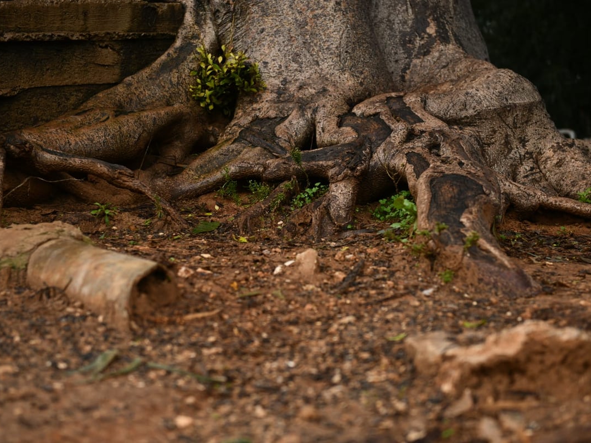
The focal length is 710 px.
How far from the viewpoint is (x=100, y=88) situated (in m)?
6.36

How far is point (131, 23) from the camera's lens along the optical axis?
6.39 meters

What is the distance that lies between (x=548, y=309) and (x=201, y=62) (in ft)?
13.5

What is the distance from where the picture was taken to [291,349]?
342 cm

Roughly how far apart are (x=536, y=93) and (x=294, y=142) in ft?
7.98

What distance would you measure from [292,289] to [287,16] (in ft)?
11.4

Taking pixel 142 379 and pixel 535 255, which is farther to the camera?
pixel 535 255

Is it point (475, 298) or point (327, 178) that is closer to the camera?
point (475, 298)

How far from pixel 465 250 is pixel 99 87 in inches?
149

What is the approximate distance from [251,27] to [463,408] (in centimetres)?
484

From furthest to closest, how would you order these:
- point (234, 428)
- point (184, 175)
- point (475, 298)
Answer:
point (184, 175) → point (475, 298) → point (234, 428)

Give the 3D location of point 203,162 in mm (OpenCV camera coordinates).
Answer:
(-784, -503, 6046)

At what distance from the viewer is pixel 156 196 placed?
5275 mm

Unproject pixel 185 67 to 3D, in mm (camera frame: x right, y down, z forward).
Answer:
(-1016, -1424, 6568)

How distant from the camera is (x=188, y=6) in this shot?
669 centimetres

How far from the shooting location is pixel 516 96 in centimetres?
657

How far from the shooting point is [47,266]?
385 centimetres

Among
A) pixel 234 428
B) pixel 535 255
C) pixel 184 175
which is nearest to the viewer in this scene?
pixel 234 428

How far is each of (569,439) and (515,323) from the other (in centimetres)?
117

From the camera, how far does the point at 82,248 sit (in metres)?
3.89

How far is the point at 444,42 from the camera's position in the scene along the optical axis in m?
7.24

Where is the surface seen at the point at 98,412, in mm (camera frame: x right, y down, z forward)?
(-770, 747, 2765)
